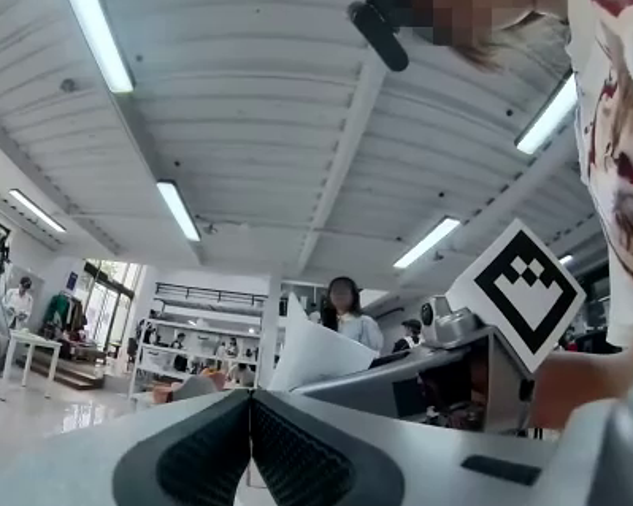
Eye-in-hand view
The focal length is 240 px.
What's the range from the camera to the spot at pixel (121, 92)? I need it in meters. 1.33 m
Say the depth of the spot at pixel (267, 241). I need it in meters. 3.79 m
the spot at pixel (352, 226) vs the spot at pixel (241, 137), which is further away the spot at pixel (352, 226)
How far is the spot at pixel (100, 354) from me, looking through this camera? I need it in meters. 3.72 m
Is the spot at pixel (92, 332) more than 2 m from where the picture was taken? yes
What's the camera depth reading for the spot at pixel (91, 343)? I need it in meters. 3.56 m
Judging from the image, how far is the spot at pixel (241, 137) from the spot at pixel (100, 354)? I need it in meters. 5.65 m
